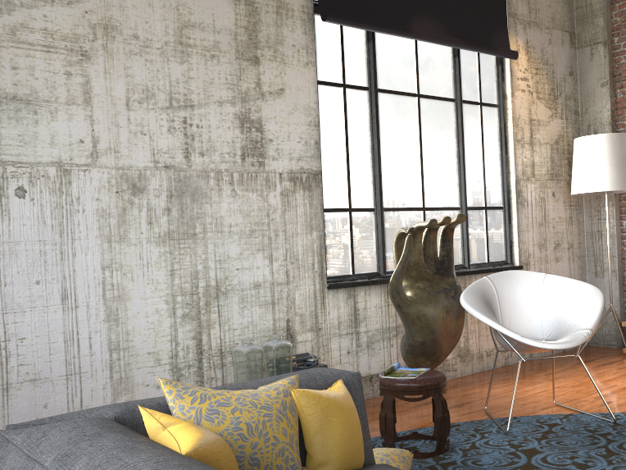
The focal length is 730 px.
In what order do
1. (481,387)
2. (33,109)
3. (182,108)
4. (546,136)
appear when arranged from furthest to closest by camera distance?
(546,136) > (481,387) > (182,108) > (33,109)

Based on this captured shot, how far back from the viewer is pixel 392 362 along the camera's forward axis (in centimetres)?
616

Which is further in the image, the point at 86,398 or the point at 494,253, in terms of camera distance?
the point at 494,253

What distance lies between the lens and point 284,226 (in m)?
5.52

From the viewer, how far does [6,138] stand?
434 cm

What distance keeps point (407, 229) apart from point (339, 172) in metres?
0.87

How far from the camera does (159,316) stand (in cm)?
488

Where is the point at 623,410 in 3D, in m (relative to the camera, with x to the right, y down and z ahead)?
(2.23, 1.26, 5.11)

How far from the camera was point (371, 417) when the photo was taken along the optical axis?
17.5ft

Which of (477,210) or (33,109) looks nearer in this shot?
(33,109)

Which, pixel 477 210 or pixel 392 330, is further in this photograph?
pixel 477 210

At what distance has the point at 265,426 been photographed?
2192 mm

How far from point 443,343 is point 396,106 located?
216cm

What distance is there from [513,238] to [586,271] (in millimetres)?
1306

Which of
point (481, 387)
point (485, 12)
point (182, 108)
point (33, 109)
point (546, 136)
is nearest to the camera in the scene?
point (33, 109)

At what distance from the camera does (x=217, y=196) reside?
5179mm

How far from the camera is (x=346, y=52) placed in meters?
6.11

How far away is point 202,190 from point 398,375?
1873 mm

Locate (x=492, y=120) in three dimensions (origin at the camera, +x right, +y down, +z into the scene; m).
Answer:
(1.81, -1.16, 7.27)

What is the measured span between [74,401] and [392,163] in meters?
3.30

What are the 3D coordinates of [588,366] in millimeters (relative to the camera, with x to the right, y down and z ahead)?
(2644, 1257, 6829)

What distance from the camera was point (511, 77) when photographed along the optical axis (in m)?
7.32

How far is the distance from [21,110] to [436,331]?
3.27m
